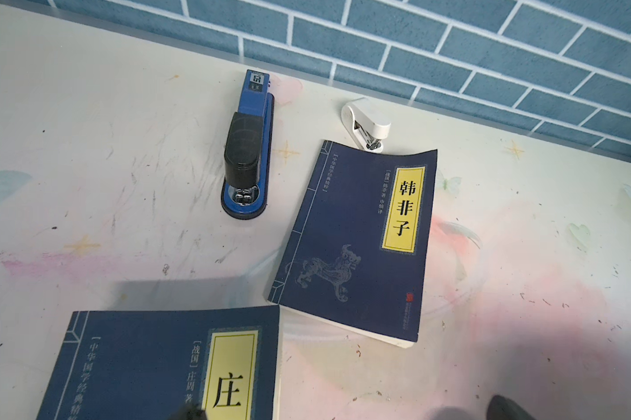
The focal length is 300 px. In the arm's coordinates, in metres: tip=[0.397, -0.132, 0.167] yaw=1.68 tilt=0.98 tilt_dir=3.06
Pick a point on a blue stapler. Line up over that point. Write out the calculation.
Blue stapler: pixel (250, 131)
Going straight down, the gripper lands at: (291, 404)
Error right in the picture ≈ -0.056 m
Error up in the picture ≈ 0.191 m
Picture right, in the arm's axes = (cos(yaw), sin(yaw)) = (cos(1.68), sin(1.68)) = (-0.109, 0.994)
Picture up, in the arm's axes = (-sin(yaw), cos(yaw)) = (-0.994, -0.109)
Move = error right × picture right + error up × picture up = -0.056 × (-0.109, 0.994) + 0.191 × (-0.994, -0.109) = (-0.184, -0.076) m
New position = tip + move = (0.397, -0.132) + (-0.184, -0.076) = (0.213, -0.208) m
Distance to move = √((-0.184)² + (-0.076)²) = 0.199 m
Lined up before moving (within 0.02 m)? 0.199 ≥ 0.02, so no
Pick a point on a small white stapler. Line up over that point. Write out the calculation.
Small white stapler: pixel (366, 122)
Going straight down, the gripper lands at: (291, 404)
Error right in the picture ≈ 0.056 m
Error up in the picture ≈ 0.254 m
Picture right, in the arm's axes = (cos(yaw), sin(yaw)) = (cos(1.68), sin(1.68)) = (-0.109, 0.994)
Picture up, in the arm's axes = (-sin(yaw), cos(yaw)) = (-0.994, -0.109)
Move = error right × picture right + error up × picture up = 0.056 × (-0.109, 0.994) + 0.254 × (-0.994, -0.109) = (-0.259, 0.028) m
New position = tip + move = (0.397, -0.132) + (-0.259, 0.028) = (0.138, -0.104) m
Distance to move = √((-0.259)² + 0.028²) = 0.261 m
Lined up before moving (within 0.02 m)? 0.261 ≥ 0.02, so no
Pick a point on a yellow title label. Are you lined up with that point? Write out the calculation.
Yellow title label: pixel (404, 209)
Going straight down, the gripper lands at: (291, 404)
Error right in the picture ≈ 0.095 m
Error up in the picture ≈ 0.160 m
Picture right, in the arm's axes = (cos(yaw), sin(yaw)) = (cos(1.68), sin(1.68)) = (-0.109, 0.994)
Picture up, in the arm's axes = (-sin(yaw), cos(yaw)) = (-0.994, -0.109)
Move = error right × picture right + error up × picture up = 0.095 × (-0.109, 0.994) + 0.160 × (-0.994, -0.109) = (-0.169, 0.077) m
New position = tip + move = (0.397, -0.132) + (-0.169, 0.077) = (0.228, -0.055) m
Distance to move = √((-0.169)² + 0.077²) = 0.186 m
Lined up (within 0.02 m)? 0.186 ≥ 0.02, so no
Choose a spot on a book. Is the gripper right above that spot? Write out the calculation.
Book: pixel (354, 258)
Going straight down, the gripper lands at: (291, 404)
Error right in the picture ≈ 0.046 m
Error up in the picture ≈ 0.112 m
Picture right, in the arm's axes = (cos(yaw), sin(yaw)) = (cos(1.68), sin(1.68)) = (-0.109, 0.994)
Picture up, in the arm's axes = (-sin(yaw), cos(yaw)) = (-0.994, -0.109)
Move = error right × picture right + error up × picture up = 0.046 × (-0.109, 0.994) + 0.112 × (-0.994, -0.109) = (-0.116, 0.034) m
New position = tip + move = (0.397, -0.132) + (-0.116, 0.034) = (0.281, -0.098) m
Distance to move = √((-0.116)² + 0.034²) = 0.121 m
Lined up (within 0.02 m)? 0.121 ≥ 0.02, so no
